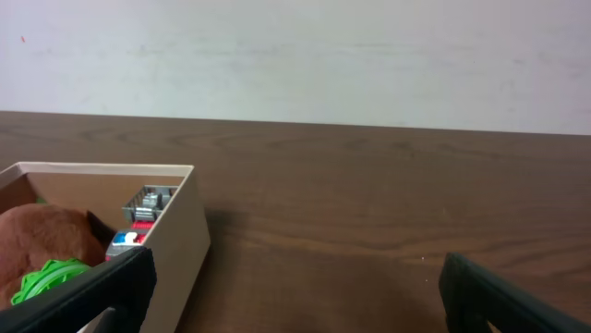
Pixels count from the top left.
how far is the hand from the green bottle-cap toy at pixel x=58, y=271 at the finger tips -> Around 0.211 m, I'd say.
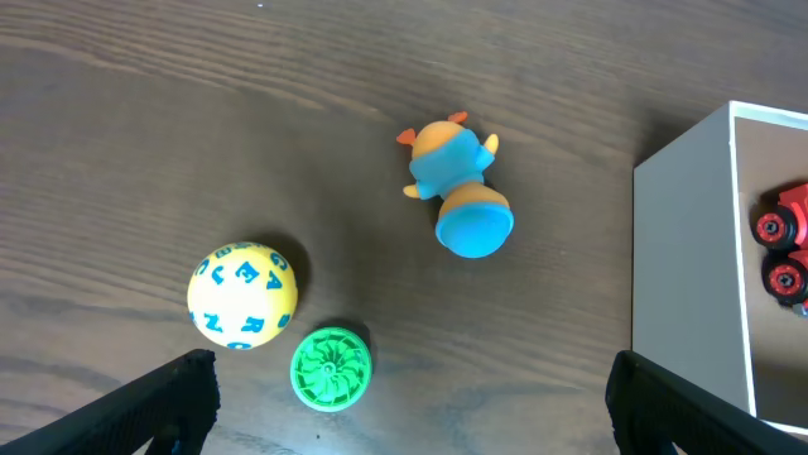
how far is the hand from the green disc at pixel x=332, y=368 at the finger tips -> Around 0.178 m, I'd say.
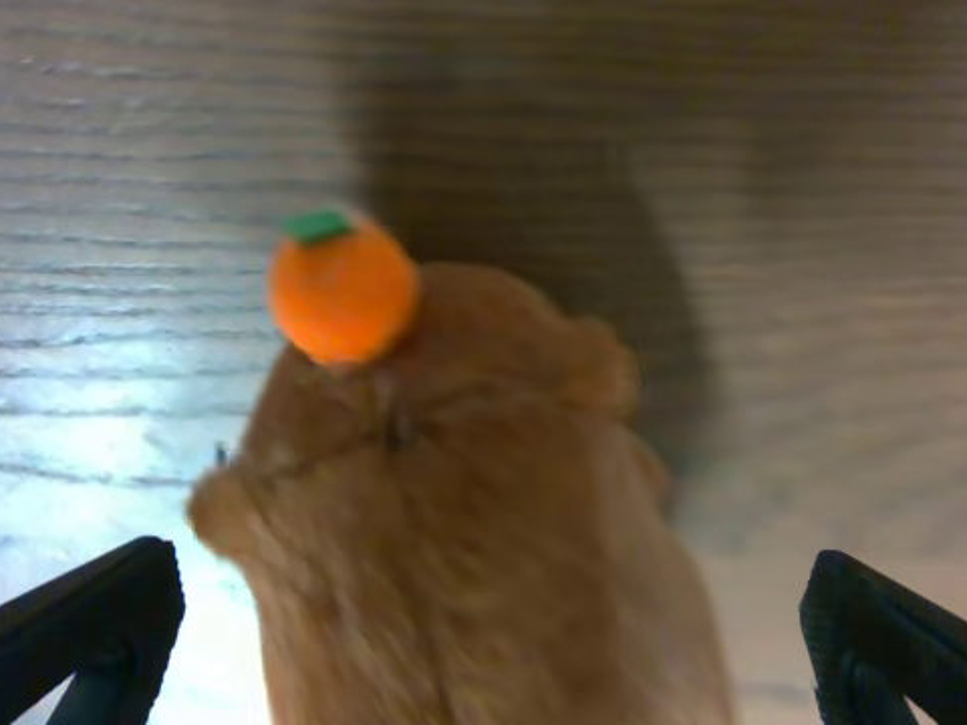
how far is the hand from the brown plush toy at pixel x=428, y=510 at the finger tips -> Around 0.018 m, I'd say.
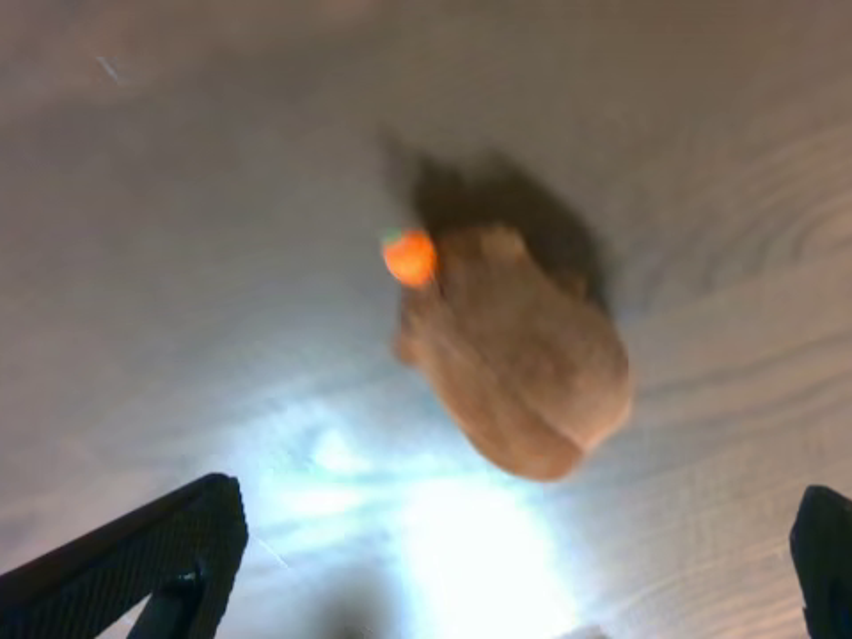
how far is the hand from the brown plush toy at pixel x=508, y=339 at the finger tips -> Around 0.127 m, I'd say.
